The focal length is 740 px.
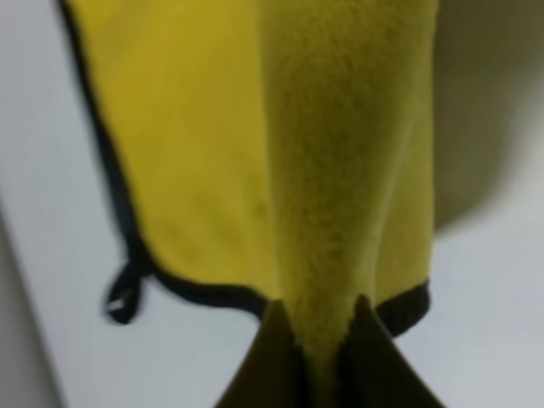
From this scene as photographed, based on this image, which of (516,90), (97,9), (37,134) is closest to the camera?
(516,90)

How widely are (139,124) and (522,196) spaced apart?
0.162 metres

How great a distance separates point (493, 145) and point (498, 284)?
0.043 m

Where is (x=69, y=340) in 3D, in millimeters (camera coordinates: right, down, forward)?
(-112, 76, 418)

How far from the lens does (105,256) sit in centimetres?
37.0

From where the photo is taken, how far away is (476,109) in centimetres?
20.9

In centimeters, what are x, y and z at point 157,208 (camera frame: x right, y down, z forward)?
(-4.9, 0.2, 31.7)

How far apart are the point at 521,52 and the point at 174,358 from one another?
223mm

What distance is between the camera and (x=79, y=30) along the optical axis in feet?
1.050

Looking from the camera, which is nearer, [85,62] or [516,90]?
[516,90]

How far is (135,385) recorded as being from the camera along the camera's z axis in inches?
15.11

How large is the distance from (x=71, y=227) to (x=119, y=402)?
9.6 centimetres

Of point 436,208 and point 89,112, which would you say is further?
point 89,112

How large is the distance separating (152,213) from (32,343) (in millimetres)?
177

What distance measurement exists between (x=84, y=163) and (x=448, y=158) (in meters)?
0.201

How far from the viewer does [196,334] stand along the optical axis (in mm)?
335

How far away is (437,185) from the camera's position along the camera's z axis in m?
0.225

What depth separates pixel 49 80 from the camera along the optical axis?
0.361 meters

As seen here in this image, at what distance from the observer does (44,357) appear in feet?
1.458

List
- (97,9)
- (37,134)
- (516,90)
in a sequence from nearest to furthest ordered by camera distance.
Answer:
(516,90)
(97,9)
(37,134)

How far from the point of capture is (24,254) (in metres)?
0.429

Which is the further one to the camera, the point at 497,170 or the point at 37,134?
the point at 37,134

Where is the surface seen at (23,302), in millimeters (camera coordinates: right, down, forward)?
(-147, 58, 444)
